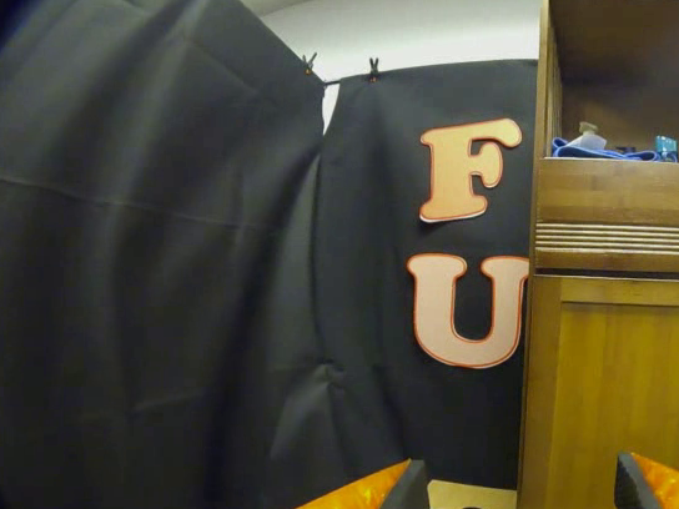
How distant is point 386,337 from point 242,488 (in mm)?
597

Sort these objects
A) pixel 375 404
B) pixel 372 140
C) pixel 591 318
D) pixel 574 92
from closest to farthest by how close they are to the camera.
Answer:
pixel 591 318, pixel 574 92, pixel 375 404, pixel 372 140

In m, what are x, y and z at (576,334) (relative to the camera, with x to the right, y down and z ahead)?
(0.258, 0.104, 0.378)

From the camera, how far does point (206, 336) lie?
789 mm

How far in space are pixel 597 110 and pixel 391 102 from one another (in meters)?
0.646

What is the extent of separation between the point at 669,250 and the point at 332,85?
49.64 inches

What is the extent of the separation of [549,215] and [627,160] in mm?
126

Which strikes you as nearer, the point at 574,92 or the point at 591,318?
the point at 591,318

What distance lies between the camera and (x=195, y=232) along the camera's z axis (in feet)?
2.600

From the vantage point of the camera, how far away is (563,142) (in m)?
0.518

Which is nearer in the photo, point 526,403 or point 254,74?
point 526,403

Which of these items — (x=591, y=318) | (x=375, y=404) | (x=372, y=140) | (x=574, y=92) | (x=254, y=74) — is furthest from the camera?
(x=372, y=140)

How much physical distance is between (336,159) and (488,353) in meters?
0.772

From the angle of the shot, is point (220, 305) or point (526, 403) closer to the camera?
point (526, 403)

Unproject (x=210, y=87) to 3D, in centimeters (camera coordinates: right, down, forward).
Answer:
(-33.2, -40.4, 80.5)

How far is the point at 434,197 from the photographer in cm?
102.9

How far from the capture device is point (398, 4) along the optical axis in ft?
5.518

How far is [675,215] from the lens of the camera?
1.059 feet

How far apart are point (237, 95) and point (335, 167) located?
1.370 feet

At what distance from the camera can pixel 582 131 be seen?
0.638 meters

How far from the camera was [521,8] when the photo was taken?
124.8cm

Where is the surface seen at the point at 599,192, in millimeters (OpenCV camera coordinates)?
(289, -88, 380)

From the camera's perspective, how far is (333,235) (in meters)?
1.140
